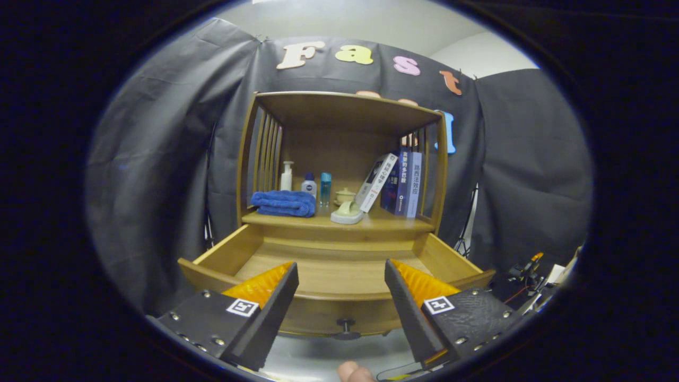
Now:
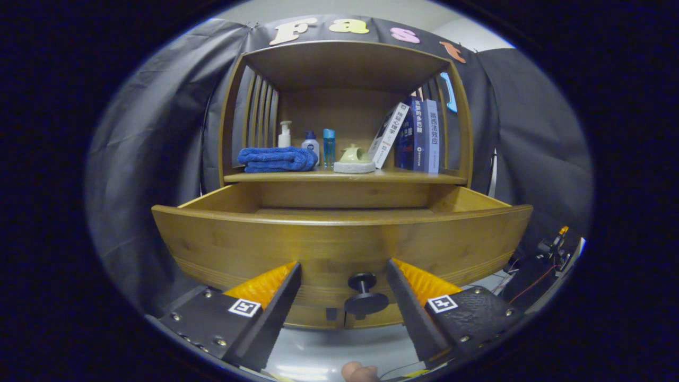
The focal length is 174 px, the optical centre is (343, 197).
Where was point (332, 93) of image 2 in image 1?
[331, 134]
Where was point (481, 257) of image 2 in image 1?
hidden
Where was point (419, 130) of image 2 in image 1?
[403, 181]
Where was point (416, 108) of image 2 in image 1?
[403, 159]
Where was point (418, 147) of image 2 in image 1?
[400, 195]
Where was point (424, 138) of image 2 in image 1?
[406, 187]
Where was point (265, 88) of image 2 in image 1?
[272, 126]
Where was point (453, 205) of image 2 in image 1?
[426, 249]
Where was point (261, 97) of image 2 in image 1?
[269, 135]
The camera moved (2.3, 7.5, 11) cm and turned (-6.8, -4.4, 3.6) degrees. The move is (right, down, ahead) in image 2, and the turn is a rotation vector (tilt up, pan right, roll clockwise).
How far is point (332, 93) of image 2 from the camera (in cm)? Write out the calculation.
In image 1: (331, 134)
Lens distortion: too large to triangulate
Estimated depth ≈ 58.0 cm
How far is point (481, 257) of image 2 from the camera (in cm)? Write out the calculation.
In image 1: hidden, so can't triangulate
Estimated depth ≈ 15.4 cm
